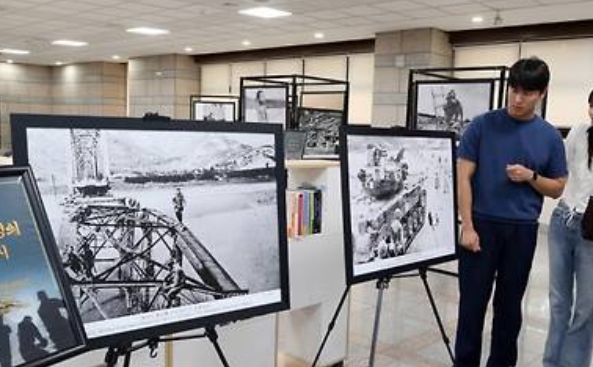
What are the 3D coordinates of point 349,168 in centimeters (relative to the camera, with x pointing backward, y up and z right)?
(-229, 5, 20)

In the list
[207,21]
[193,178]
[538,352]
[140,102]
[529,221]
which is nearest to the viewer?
[193,178]

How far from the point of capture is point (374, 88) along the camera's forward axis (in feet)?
32.6

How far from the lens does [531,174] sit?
8.92ft

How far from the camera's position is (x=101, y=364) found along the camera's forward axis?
87.3 inches

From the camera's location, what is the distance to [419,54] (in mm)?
9332

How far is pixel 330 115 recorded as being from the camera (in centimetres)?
726

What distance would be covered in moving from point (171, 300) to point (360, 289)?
11.9ft

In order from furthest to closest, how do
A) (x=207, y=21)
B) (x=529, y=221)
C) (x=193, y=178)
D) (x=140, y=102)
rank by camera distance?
(x=140, y=102)
(x=207, y=21)
(x=529, y=221)
(x=193, y=178)

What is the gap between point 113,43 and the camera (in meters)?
12.5

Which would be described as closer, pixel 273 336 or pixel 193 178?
pixel 193 178

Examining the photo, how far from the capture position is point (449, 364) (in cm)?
337

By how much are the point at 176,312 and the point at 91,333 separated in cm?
25

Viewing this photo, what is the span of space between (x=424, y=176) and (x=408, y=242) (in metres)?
0.31

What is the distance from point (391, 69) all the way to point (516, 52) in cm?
193

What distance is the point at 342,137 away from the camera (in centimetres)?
228

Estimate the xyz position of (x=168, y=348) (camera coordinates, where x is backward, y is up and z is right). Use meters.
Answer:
(-2.44, -0.68, -0.52)

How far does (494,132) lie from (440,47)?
22.7 ft

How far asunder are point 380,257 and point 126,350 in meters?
1.14

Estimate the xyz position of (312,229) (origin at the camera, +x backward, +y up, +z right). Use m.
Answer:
(-3.03, -0.24, 0.09)

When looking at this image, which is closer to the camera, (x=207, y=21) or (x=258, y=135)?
(x=258, y=135)

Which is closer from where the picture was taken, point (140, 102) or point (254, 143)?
point (254, 143)

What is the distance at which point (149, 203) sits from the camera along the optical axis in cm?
172
